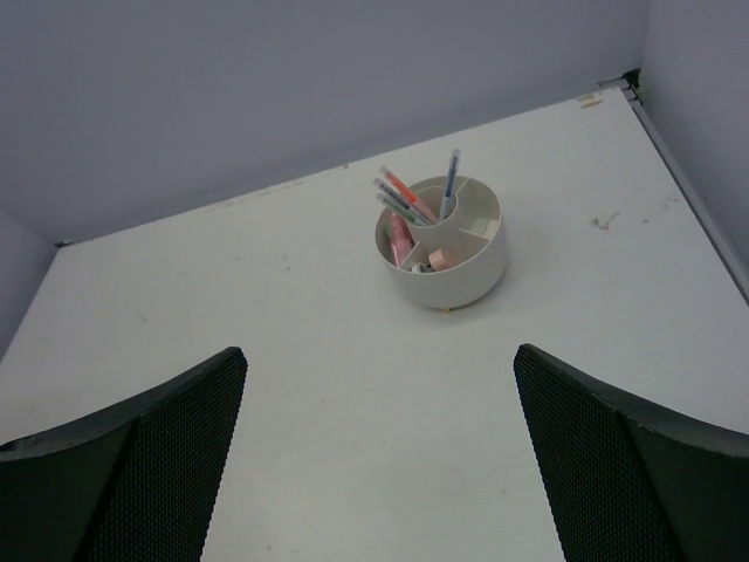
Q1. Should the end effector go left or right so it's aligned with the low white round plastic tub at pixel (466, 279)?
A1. Right.

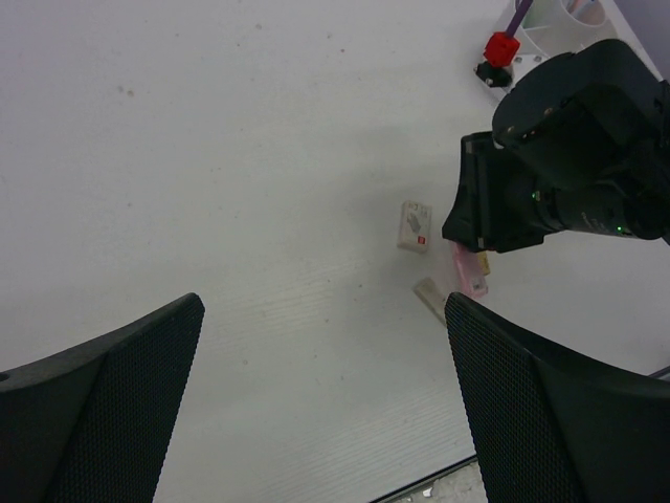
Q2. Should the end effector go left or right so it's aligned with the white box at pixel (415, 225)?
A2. Right.

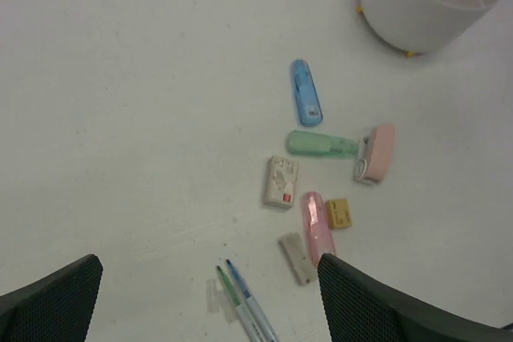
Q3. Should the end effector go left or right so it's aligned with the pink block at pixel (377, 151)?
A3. Right.

